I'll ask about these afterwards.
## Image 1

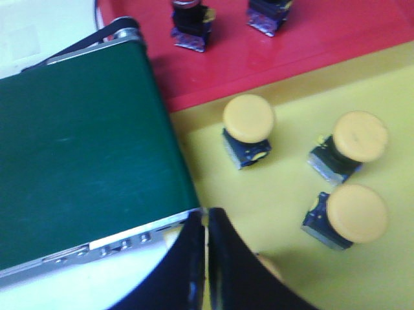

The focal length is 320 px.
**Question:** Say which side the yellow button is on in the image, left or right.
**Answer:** right

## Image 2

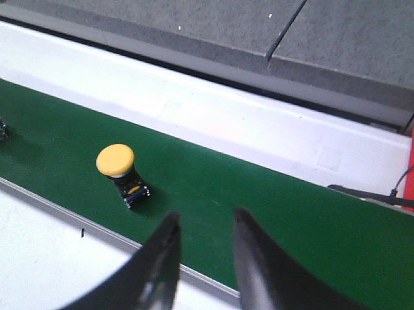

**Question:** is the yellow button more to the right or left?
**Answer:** left

